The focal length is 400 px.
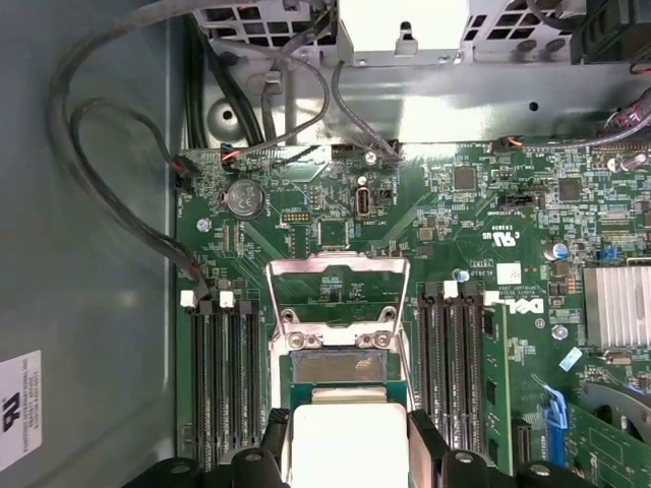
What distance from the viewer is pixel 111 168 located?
0.17 metres

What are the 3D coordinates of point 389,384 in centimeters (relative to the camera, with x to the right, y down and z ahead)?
(2.4, 5.1, 15.1)

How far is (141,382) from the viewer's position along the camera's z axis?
19.0 centimetres

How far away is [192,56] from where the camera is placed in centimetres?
24.8

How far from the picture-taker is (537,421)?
21.5 cm

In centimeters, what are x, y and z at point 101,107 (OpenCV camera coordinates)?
(-9.1, -5.7, 16.1)

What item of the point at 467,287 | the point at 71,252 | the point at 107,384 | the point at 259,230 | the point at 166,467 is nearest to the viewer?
the point at 166,467

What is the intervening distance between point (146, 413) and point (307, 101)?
19.3 cm

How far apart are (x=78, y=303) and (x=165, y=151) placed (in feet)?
0.27

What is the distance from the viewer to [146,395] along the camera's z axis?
0.19 meters

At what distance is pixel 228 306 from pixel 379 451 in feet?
0.34

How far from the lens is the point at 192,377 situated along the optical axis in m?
0.22

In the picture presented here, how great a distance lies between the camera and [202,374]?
218 millimetres

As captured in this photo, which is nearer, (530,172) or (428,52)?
(428,52)

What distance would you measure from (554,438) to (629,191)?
141 mm

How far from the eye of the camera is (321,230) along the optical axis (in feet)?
0.74

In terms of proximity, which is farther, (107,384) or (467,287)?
(467,287)

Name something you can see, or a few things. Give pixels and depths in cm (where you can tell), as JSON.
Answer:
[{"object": "cpu cover", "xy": [342, 263]}, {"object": "green board", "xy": [487, 202], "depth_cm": 22.3}]
